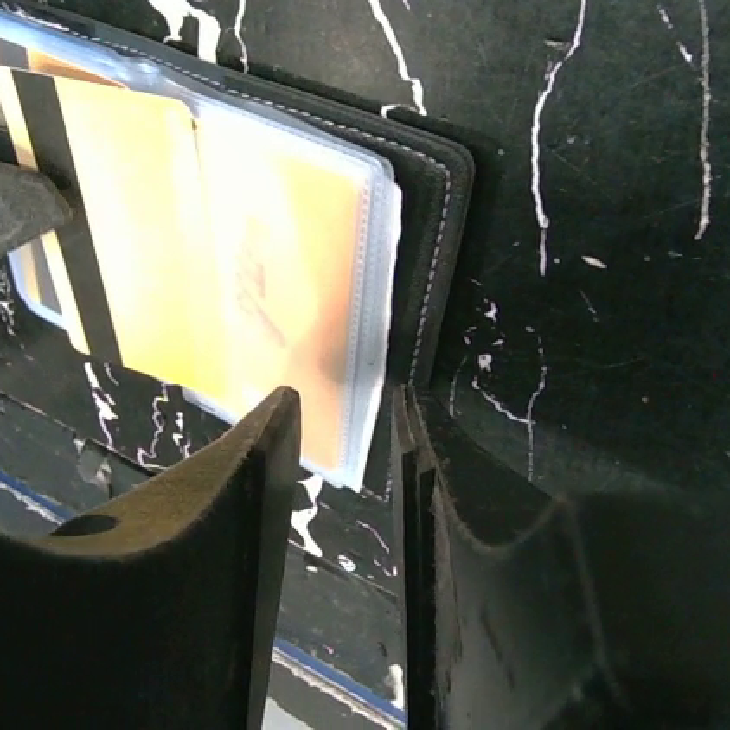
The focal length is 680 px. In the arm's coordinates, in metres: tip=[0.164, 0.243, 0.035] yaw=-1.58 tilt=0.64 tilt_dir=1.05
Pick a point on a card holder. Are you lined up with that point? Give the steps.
Card holder: at (433, 166)
Going straight down, the gripper lands at: (380, 363)
Error right in the picture ≈ 0.010 m
Error up in the picture ≈ 0.049 m
Picture right, in the arm's axes = (cos(yaw), sin(yaw)) = (cos(-1.58), sin(-1.58)) = (-0.009, -1.000)
Picture up, in the arm's axes = (-sin(yaw), cos(yaw)) = (1.000, -0.009)
Move = error right × picture right + error up × picture up = 0.010 × (-0.009, -1.000) + 0.049 × (1.000, -0.009) = (0.049, -0.010) m
New position = tip + move = (0.164, 0.243) + (0.049, -0.010) = (0.213, 0.233) m
Length of the move = √(0.049² + (-0.010)²) = 0.050 m
Lined up (within 0.02 m)? 0.050 ≥ 0.02, so no
